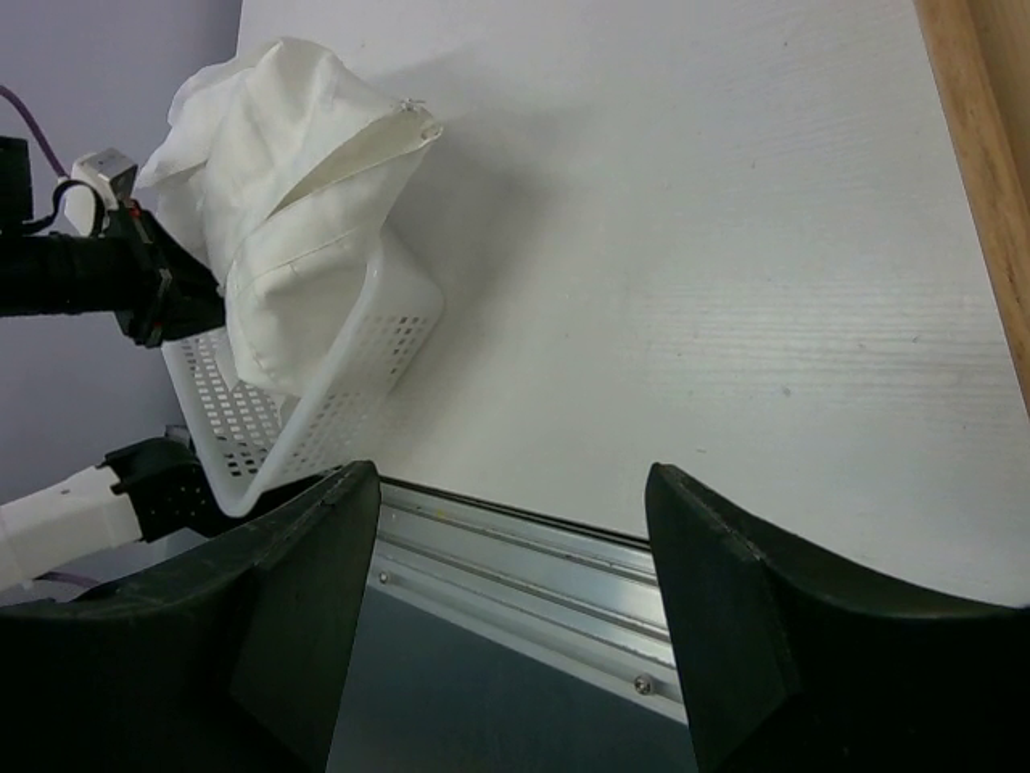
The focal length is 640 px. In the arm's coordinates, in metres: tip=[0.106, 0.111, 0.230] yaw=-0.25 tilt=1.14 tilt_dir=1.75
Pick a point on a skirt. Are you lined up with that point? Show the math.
Skirt: at (306, 177)
Going straight down, the gripper lands at: (809, 458)
Error right in the image ~ -0.256 m
Error up in the image ~ 0.177 m
Image right, in the arm's axes = (cos(yaw), sin(yaw)) = (cos(-0.25), sin(-0.25)) = (0.969, -0.247)
Image up, in the arm's axes = (-sin(yaw), cos(yaw)) = (0.247, 0.969)
Move = error right * image right + error up * image up = -0.256 * (0.969, -0.247) + 0.177 * (0.247, 0.969) = (-0.204, 0.235) m
Target = tip + move = (0.106, 0.111) + (-0.204, 0.235) = (-0.098, 0.346) m
Distance to move = sqrt((-0.204)**2 + 0.235**2) = 0.311 m
Lined up (within 0.02 m)? 0.311 >= 0.02, so no
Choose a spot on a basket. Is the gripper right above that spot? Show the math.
Basket: at (346, 372)
Going straight down, the gripper lands at: (809, 458)
Error right in the image ~ -0.272 m
Error up in the image ~ 0.056 m
Image right, in the arm's axes = (cos(yaw), sin(yaw)) = (cos(-0.25), sin(-0.25)) = (0.969, -0.247)
Image up, in the arm's axes = (-sin(yaw), cos(yaw)) = (0.247, 0.969)
Move = error right * image right + error up * image up = -0.272 * (0.969, -0.247) + 0.056 * (0.247, 0.969) = (-0.250, 0.121) m
Target = tip + move = (0.106, 0.111) + (-0.250, 0.121) = (-0.144, 0.232) m
Distance to move = sqrt((-0.250)**2 + 0.121**2) = 0.278 m
Lined up (within 0.02 m)? 0.278 >= 0.02, so no
